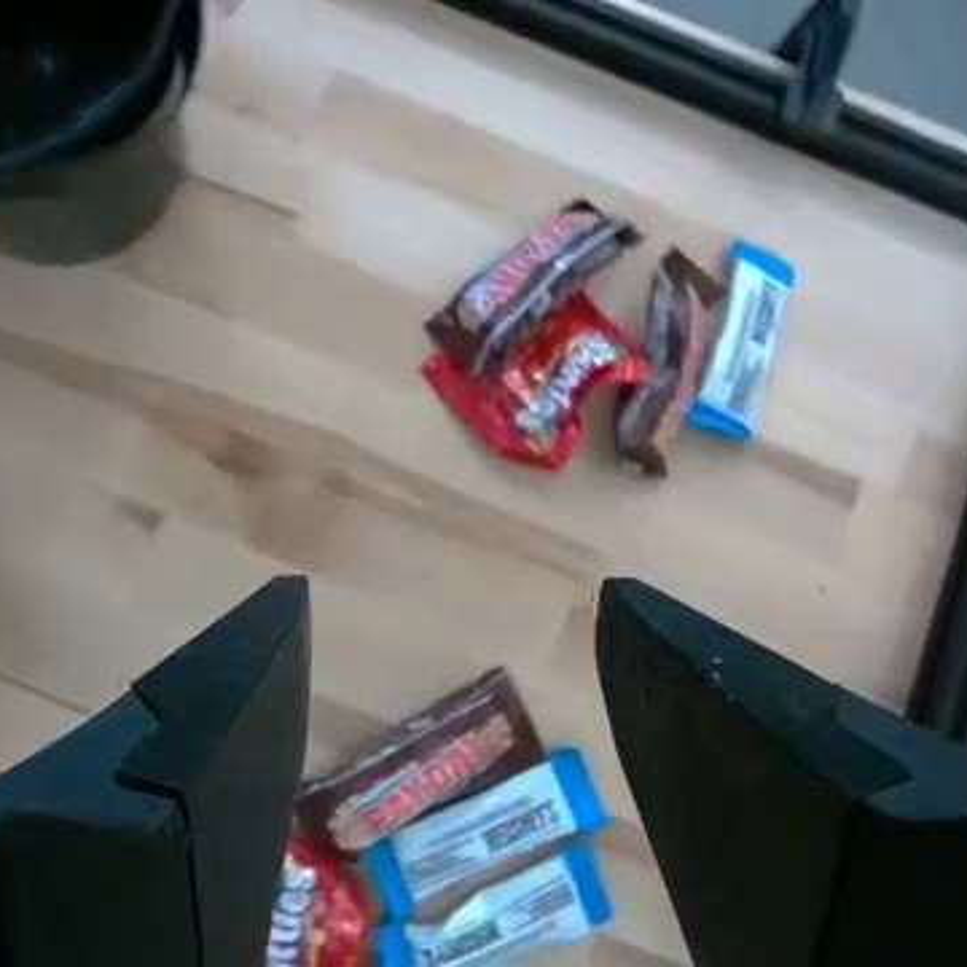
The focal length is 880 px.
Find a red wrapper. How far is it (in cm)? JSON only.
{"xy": [517, 404], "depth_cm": 36.9}
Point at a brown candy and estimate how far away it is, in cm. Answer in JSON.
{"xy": [463, 742], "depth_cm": 33.8}
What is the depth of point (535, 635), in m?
0.37
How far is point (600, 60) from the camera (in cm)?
41.1
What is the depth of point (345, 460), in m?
0.38
